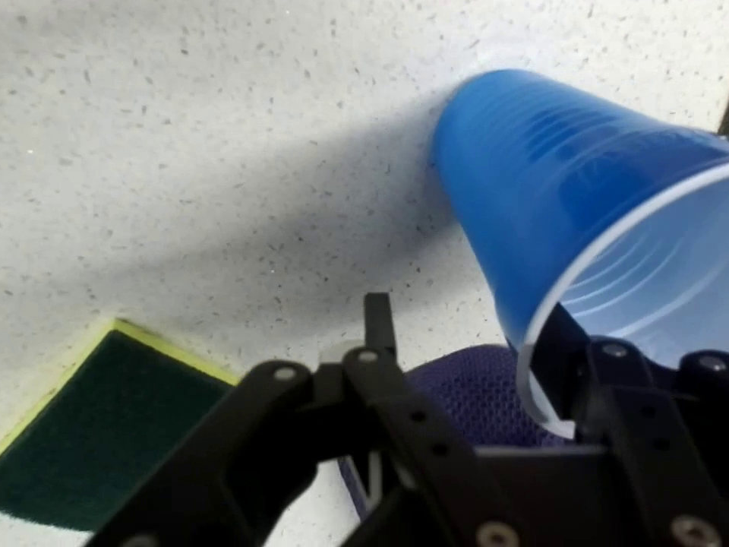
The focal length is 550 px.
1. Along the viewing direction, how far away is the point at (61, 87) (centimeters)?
Approx. 17.9 cm
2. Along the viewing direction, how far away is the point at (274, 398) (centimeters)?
Approx. 10.8 cm
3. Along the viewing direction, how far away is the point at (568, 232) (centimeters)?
Approx. 12.5 cm
